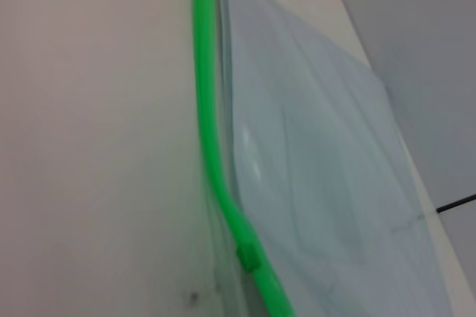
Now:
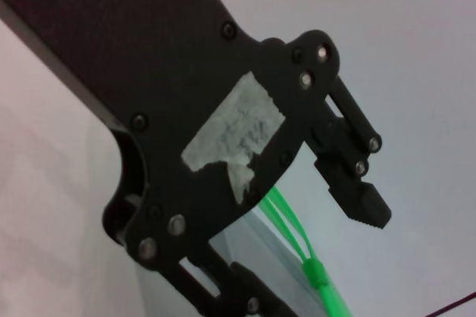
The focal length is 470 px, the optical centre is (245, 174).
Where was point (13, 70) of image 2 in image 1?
out of view
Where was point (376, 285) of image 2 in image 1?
[453, 150]
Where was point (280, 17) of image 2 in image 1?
out of view
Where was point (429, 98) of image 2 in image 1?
out of view
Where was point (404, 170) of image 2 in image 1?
out of view
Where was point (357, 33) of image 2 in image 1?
out of view
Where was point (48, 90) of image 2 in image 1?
out of view
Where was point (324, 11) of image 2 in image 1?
out of view
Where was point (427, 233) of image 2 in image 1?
out of view
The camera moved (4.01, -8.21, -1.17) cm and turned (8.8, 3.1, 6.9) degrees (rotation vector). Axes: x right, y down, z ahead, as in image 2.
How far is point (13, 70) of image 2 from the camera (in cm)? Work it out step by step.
Same point in image 1: out of view, so can't triangulate
Depth ≈ 34.4 cm
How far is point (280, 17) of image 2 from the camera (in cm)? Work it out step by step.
Same point in image 1: out of view, so can't triangulate
Depth ≈ 53.9 cm
